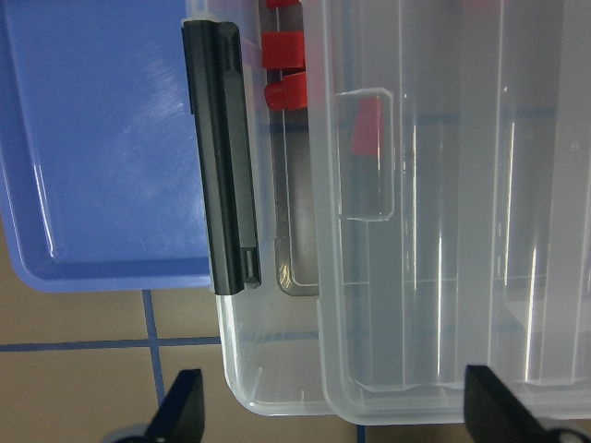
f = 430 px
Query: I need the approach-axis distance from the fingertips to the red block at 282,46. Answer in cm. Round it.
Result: 25 centimeters ahead.
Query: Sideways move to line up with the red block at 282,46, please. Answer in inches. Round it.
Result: Just about 1 inch left.
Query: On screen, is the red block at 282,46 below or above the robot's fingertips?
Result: In the photo, the red block at 282,46 is above the robot's fingertips.
